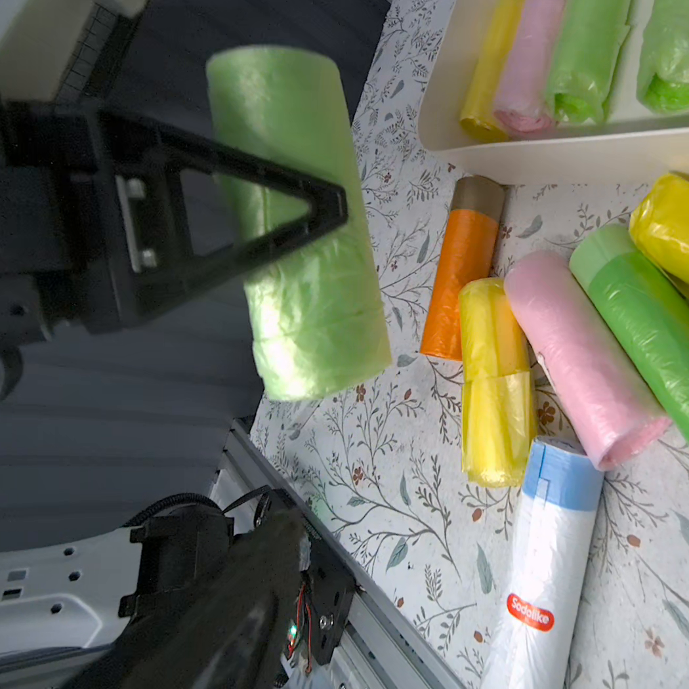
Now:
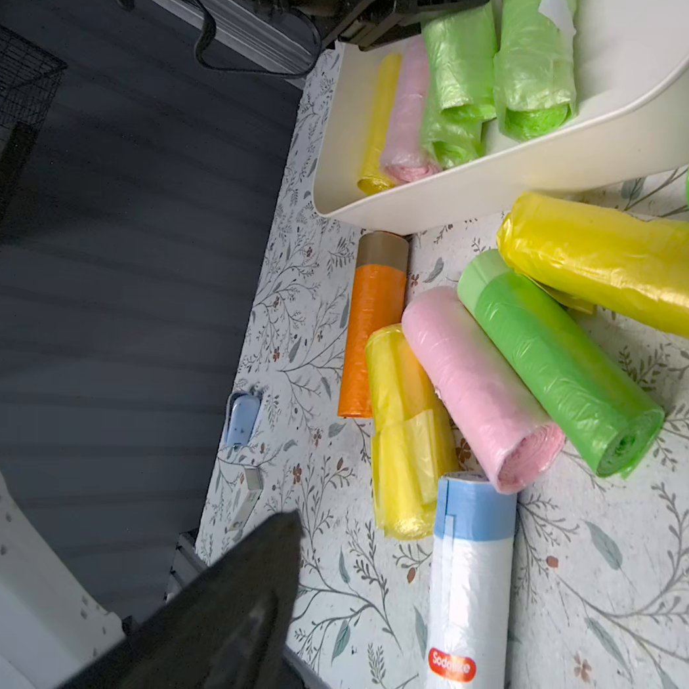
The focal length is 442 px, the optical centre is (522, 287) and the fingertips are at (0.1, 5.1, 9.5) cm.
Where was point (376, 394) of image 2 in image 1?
[470, 344]
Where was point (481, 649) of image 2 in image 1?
[560, 605]
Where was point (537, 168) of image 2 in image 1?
out of view
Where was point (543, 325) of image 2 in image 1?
[671, 317]
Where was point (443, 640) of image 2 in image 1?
[523, 589]
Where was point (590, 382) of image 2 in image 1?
out of view
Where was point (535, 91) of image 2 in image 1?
out of view
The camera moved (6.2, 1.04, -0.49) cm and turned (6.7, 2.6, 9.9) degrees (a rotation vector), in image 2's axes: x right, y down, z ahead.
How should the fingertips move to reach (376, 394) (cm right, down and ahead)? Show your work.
Match in image 1: (470, 344)
Lens distortion: small
Without the rotation = (470, 344) rotated by (-6.7, -2.6, -9.9) degrees = (464, 408)
Parallax in x = 464 - 376 = 88 px
Pixels from centre = 464 - 522 = -58 px
Depth = (focal length · move right - pixels from centre · move ahead) / parallax = (442 · 6.2 - (-58) · (-0.49)) / 88 = (2740.4 - 28.42) / 88 = 2711.98 / 88 = 30.8 cm
Right of the camera ≈ -10.1 cm
Down from the camera ≈ 6.9 cm
From the fingertips = (right, down, depth) - fingertips = (-10.1, 6.9, 30.8) - (0.1, 5.1, 9.5) = (-10.2, 1.8, 21.3) cm
Would closing now pinch that exact spot? no
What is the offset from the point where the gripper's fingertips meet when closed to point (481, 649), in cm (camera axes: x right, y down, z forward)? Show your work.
Match in image 1: (560, 605)
Lens distortion: small
Without the rotation = (560, 605) rotated by (-6.7, -2.6, -9.9) degrees = (606, 677)
Parallax in x = 606 - 481 = 125 px
Pixels from centre = 606 - 522 = 84 px
Depth = (focal length · move right - pixels from centre · move ahead) / parallax = (442 · 6.2 - 84 · (-0.49)) / 125 = (2740.4 - (-41.16)) / 125 = 2781.56 / 125 = 22.3 cm
Right of the camera ≈ -2.0 cm
Down from the camera ≈ 17.0 cm
From the fingertips = (right, down, depth) - fingertips = (-2.0, 17.0, 22.3) - (0.1, 5.1, 9.5) = (-2.1, 11.9, 12.8) cm
Would closing now pinch that exact spot? no
